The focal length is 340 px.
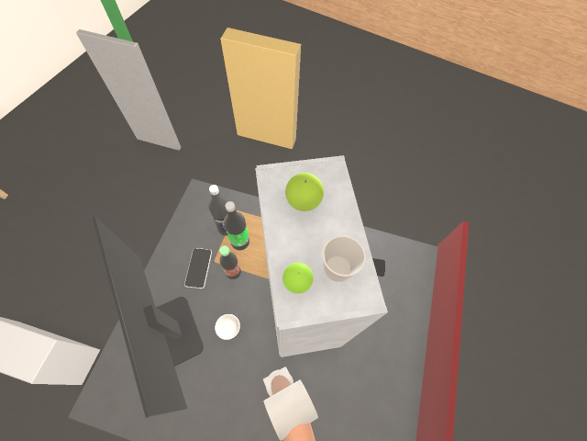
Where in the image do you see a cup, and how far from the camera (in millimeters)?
(343, 257), 713 millimeters

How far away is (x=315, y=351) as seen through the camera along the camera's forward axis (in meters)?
1.195

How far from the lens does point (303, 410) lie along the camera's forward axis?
0.587 meters

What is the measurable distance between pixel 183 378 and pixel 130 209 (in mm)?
1608

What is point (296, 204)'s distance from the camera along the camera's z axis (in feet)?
2.348

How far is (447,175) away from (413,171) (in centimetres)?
26.2

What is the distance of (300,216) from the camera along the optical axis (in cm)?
75.8

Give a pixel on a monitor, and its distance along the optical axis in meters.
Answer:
(149, 327), 0.959 meters

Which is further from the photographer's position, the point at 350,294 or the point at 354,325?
the point at 354,325

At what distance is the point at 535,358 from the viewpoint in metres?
2.050

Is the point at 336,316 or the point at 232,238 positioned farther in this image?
the point at 232,238

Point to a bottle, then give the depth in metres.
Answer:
(236, 228), 1.186 metres

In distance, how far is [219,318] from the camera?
121.7 cm

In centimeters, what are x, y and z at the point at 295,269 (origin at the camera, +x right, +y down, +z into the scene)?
(0.4, 9.3, 64.6)

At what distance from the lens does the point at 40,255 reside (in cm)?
224.5

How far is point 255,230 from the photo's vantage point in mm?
1400

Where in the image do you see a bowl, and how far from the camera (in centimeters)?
(227, 326), 122.4 centimeters

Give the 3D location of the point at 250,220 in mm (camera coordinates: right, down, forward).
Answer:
(-178, 2, 1418)

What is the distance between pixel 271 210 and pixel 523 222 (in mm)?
2413

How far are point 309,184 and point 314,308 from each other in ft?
0.821

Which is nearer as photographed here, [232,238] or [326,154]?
[232,238]
